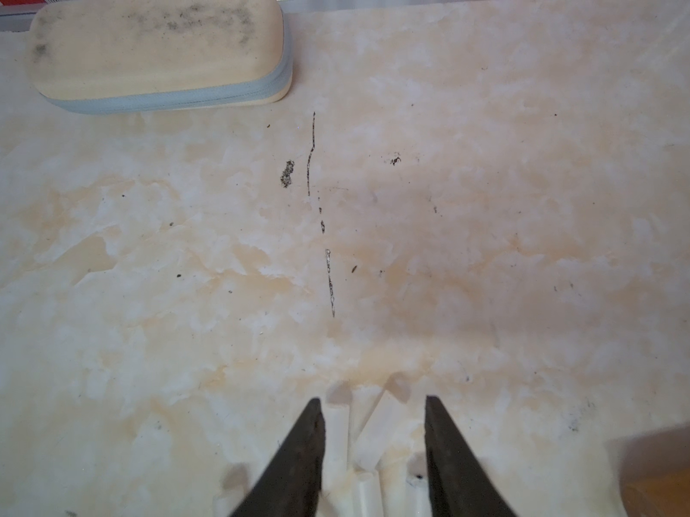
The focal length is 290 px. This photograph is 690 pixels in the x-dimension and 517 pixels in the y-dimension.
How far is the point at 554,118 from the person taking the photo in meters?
0.202

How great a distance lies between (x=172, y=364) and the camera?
19.3 centimetres

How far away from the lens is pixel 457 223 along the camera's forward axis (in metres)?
0.192

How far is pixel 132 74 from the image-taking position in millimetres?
206

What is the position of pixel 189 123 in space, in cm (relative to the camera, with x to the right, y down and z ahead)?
(-11.9, -9.8, 23.8)

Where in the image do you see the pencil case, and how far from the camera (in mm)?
(158, 48), 202 mm

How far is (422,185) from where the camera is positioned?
0.663 feet

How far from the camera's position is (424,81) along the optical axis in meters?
0.224

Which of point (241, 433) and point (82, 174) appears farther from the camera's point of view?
point (82, 174)

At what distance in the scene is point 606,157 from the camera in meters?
0.190

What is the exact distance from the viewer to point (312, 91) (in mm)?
233

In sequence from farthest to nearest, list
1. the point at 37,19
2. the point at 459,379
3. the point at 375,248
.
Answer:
the point at 37,19, the point at 375,248, the point at 459,379

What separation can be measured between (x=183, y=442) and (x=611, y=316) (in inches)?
10.57

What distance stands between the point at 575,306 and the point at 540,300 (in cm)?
2.2

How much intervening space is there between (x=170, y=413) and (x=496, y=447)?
191mm

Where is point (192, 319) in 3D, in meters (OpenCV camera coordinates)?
(-0.097, 0.036, 0.198)

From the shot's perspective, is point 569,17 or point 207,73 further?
point 569,17

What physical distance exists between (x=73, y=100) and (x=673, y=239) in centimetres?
42.0
